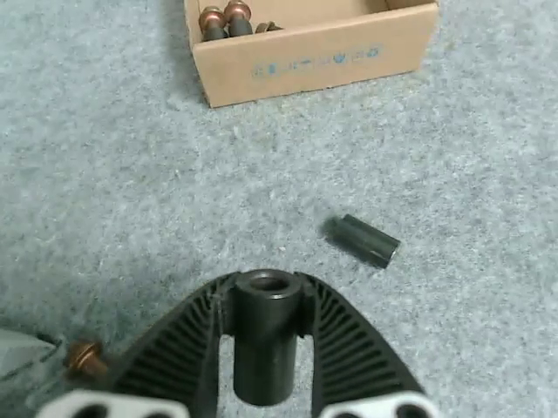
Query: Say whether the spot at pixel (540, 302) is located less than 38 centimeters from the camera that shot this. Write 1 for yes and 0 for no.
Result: 1
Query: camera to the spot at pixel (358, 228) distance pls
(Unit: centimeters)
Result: approximately 21.6 centimeters
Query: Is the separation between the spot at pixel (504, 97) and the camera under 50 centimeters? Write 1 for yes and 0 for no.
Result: 1
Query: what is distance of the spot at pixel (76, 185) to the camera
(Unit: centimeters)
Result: approximately 25.3 centimeters
